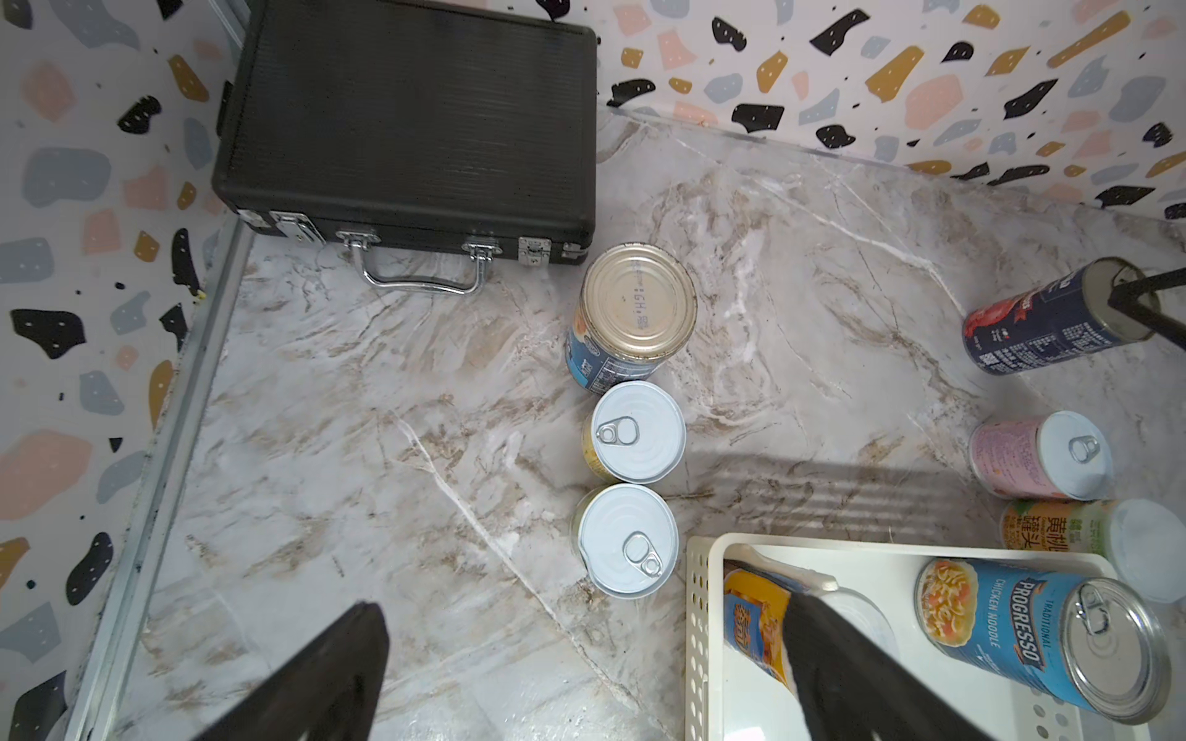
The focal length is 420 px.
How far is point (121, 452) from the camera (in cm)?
34.2
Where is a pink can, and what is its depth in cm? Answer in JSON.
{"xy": [1044, 456], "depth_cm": 36.7}
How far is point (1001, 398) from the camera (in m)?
0.45
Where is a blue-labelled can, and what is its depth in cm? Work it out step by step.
Pixel: (1060, 631)
Edge pixels: (1025, 683), (1068, 573)
Size in the image = sqrt((1068 - 1025)^2 + (683 - 573)^2) = 118 px
True size: about 8.1 cm
Distance from the camera = focal length * true size / size in the image = 420 * 8.1 / 118 = 28.8 cm
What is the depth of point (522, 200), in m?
0.35
